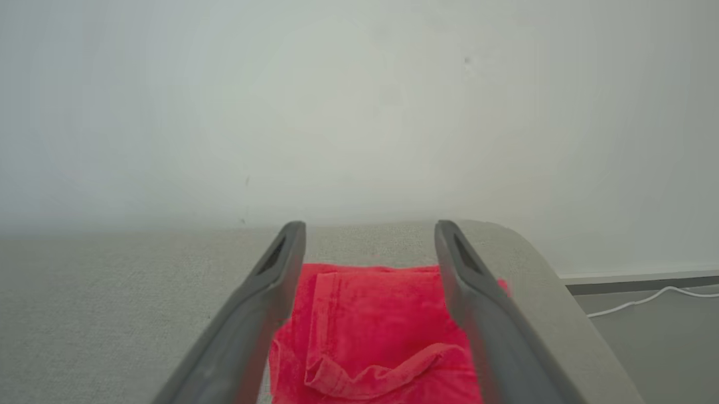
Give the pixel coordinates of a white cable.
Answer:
[685,292]

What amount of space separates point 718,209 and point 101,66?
119.9 centimetres

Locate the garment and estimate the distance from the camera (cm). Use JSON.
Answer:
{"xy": [373, 329], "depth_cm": 22.0}

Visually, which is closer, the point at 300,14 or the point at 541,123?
the point at 300,14

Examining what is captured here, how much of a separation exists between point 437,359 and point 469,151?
16.94 inches

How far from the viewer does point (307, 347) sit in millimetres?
207

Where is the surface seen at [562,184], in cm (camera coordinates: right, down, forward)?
(39.1, -3.3, 59.9)

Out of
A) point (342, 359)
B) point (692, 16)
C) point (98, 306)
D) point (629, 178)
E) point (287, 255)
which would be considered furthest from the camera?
point (629, 178)

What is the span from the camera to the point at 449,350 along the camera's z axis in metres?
0.20

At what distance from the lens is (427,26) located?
453 millimetres

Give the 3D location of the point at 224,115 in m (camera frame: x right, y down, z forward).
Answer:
(-0.212, -0.137, 0.521)

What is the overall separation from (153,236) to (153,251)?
0.130 ft

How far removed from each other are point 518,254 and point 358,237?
21.1 centimetres

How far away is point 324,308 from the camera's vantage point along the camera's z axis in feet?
0.73

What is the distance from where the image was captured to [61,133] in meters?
0.53

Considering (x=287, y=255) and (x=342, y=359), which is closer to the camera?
(x=287, y=255)

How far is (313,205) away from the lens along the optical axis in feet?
2.02

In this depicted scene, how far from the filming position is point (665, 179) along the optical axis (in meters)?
0.60

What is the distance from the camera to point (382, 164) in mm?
570
